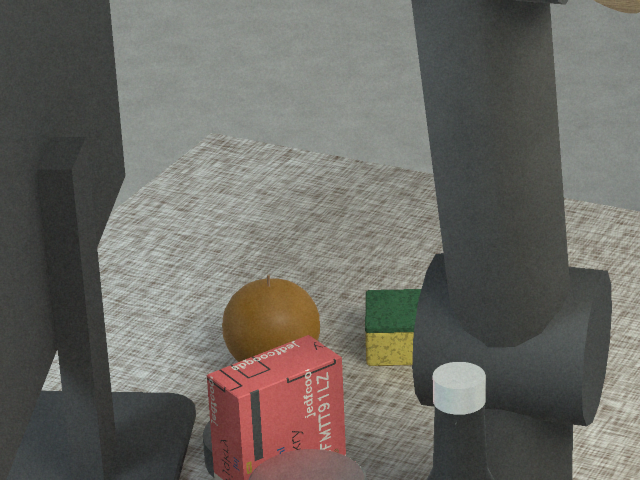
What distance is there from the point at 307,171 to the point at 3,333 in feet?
2.455

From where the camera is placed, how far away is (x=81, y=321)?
1.614m

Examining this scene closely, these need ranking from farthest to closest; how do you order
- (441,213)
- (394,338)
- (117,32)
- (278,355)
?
(117,32) > (394,338) > (278,355) > (441,213)

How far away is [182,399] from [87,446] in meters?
0.140

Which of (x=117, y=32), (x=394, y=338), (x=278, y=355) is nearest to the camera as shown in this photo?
(x=278, y=355)

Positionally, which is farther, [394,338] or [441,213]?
[394,338]

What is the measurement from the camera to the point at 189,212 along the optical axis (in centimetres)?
210.9

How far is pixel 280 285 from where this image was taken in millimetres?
1816

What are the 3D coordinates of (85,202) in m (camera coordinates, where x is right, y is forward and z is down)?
(-0.172, 1.603, -0.028)

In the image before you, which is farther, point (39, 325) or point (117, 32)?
point (117, 32)

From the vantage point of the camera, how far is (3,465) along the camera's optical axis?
58.00 inches

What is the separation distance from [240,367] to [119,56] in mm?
3151

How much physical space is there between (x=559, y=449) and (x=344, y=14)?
3306mm

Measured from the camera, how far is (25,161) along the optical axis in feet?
5.016

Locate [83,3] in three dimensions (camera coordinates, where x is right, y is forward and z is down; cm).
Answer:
(-18.6, 171.6, -18.6)

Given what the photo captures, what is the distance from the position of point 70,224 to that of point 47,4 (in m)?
0.163

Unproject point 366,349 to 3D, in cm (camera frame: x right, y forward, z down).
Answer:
(3.9, 183.3, 9.2)

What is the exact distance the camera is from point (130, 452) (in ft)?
5.642

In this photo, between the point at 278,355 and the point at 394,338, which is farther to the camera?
the point at 394,338

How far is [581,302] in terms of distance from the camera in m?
1.449

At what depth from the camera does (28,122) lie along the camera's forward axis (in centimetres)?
153.7

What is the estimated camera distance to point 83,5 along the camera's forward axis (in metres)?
1.716

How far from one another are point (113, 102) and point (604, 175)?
227.5 cm
